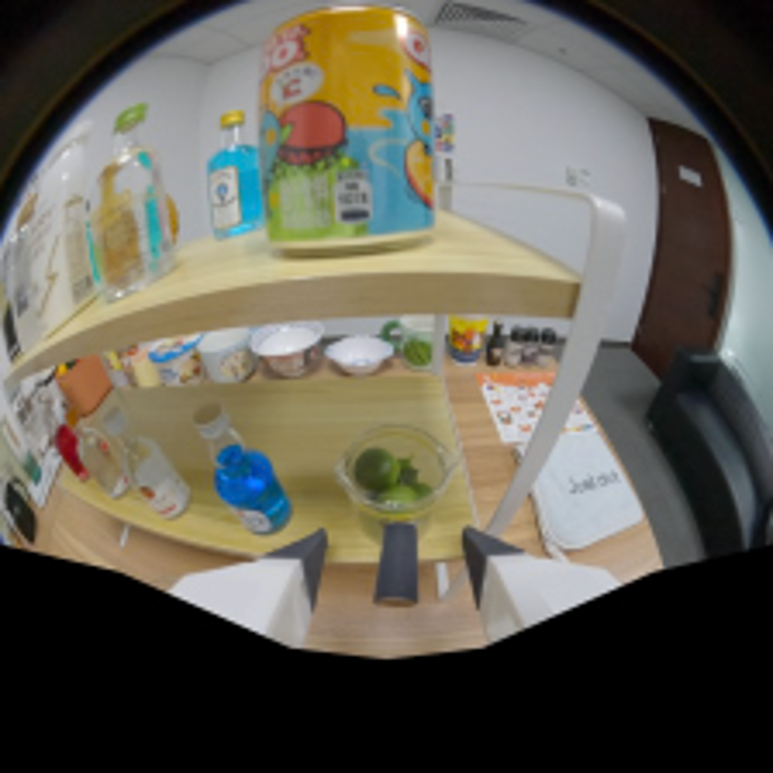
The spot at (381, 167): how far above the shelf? 19.3 centimetres
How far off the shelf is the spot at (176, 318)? 16.3 centimetres
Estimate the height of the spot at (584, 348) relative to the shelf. 15.1 centimetres
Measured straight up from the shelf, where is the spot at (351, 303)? 16.2 centimetres
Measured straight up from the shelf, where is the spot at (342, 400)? 0.0 centimetres
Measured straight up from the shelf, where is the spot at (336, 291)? 16.5 centimetres
